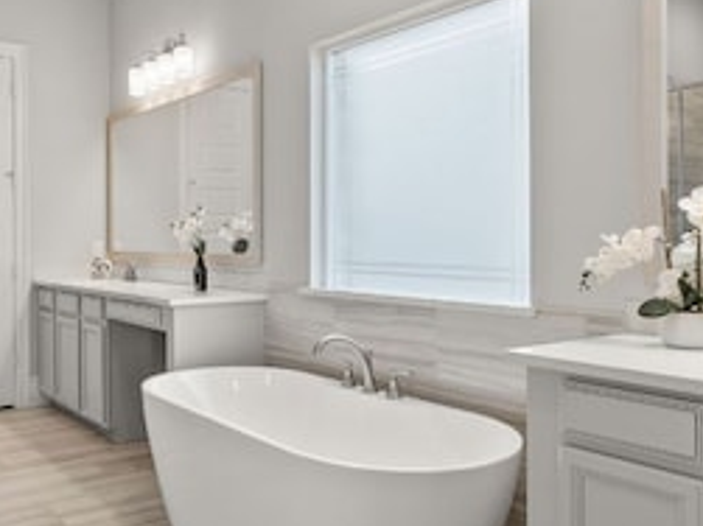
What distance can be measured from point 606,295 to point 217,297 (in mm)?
1760

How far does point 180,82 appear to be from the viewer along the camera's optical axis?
4102 millimetres

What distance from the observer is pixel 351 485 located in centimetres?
198

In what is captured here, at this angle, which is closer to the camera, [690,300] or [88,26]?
[690,300]

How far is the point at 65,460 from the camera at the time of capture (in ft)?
11.7

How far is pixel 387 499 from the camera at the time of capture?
1967 millimetres

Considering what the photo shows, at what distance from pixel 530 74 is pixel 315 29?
3.72 feet

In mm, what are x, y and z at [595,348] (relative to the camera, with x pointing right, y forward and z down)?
(572, 1961, 207)

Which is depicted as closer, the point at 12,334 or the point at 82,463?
the point at 82,463

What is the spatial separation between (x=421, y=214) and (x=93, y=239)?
279 centimetres

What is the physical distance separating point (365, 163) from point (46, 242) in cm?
254

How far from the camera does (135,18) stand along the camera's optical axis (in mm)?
4633

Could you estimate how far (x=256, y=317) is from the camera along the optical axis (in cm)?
352

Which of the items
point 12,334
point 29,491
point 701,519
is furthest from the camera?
point 12,334

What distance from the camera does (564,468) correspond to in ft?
6.07

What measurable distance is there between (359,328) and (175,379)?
767mm

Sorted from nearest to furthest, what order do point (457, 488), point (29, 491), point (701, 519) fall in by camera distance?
point (701, 519), point (457, 488), point (29, 491)

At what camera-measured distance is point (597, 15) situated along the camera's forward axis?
2315mm

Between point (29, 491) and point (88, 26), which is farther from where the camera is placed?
point (88, 26)

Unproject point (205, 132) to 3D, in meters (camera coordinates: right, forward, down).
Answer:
(-0.81, 3.97, -0.70)

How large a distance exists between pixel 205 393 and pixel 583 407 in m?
1.67

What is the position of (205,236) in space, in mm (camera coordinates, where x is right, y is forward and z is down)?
(-800, 3929, -143)

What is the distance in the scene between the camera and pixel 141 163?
458 cm
